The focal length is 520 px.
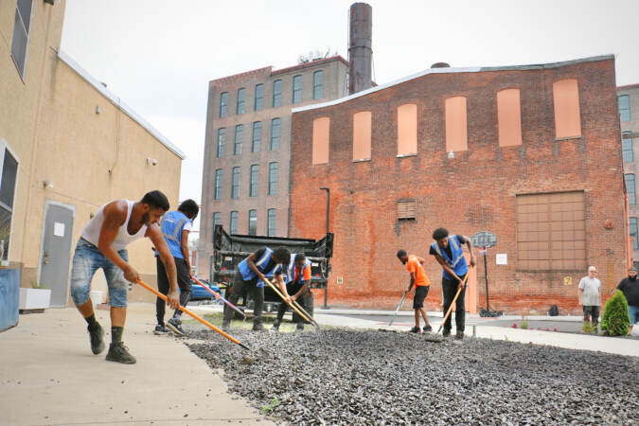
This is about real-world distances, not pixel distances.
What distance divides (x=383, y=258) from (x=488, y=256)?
16.1 feet

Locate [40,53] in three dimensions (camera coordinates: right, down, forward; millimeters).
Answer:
(-5644, -3224, 10453)

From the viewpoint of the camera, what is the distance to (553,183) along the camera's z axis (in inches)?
832

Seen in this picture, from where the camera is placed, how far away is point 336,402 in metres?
3.48

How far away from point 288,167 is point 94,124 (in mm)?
30569

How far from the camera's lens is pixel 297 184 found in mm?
28344

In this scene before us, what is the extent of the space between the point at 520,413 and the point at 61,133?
38.4 feet

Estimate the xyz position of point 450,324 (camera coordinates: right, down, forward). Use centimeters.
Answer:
(220, 187, 870)

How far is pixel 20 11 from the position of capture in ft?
29.1

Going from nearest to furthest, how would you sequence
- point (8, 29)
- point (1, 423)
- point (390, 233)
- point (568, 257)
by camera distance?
1. point (1, 423)
2. point (8, 29)
3. point (568, 257)
4. point (390, 233)

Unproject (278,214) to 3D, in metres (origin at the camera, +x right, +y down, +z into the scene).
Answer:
(-3.41, 0.12, 43.34)

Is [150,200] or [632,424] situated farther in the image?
[150,200]

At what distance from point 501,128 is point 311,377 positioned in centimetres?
2055

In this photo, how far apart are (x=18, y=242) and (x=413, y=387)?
28.5ft

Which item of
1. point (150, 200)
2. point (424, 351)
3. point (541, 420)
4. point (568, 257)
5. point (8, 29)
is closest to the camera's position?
point (541, 420)

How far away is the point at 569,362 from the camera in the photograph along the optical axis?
20.7 feet

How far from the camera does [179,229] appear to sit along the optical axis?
720 centimetres

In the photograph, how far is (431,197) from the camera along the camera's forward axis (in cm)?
2378

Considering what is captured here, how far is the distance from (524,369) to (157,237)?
403 centimetres

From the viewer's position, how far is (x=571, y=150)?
20.9m

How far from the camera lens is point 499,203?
2203cm

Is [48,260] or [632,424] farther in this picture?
[48,260]

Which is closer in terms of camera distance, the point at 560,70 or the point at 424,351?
the point at 424,351
